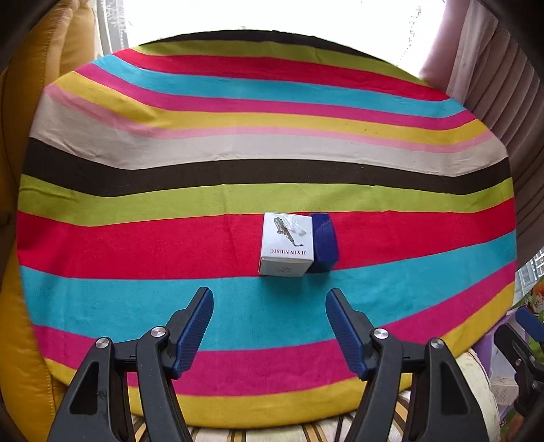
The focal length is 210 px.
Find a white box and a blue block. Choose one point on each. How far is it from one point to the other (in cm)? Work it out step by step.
White box: pixel (288, 238), depth ≈ 15.8 cm
Blue block: pixel (325, 246), depth ≈ 17.4 cm
Offset in the image plane ≈ 3.5 cm
Depth offset = 17.4 - 15.8 = 1.6 cm
Straight-line distance = sqrt(offset in the image plane^2 + depth offset^2) = sqrt(3.5^2 + 1.6^2) = 3.8 cm
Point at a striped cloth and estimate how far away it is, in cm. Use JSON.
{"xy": [161, 151], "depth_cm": 25.3}
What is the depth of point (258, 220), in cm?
21.2
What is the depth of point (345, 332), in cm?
8.2
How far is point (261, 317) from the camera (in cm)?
16.8
